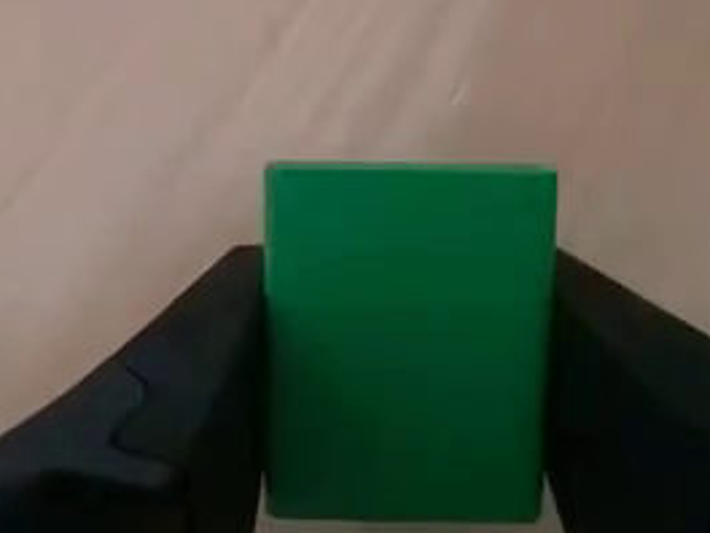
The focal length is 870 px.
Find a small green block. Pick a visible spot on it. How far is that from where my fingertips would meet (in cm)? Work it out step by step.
Where the fingertips would meet: pixel (386, 299), depth ~ 11.0 cm
Small green block: pixel (410, 337), depth ~ 8.9 cm
Forward = object depth - fingertip depth = 8.9 - 11.0 = -2.1 cm
Right of the fingertips ~ 0.1 cm
Down from the fingertips ~ 0.0 cm
Total distance = sqrt(forward**2 + right**2 + down**2) = sqrt((-2.1)**2 + 0.1**2 + 0.0**2) = 2.1 cm
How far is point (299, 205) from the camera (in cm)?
8.9
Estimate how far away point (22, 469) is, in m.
0.057
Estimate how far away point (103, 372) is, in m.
0.073
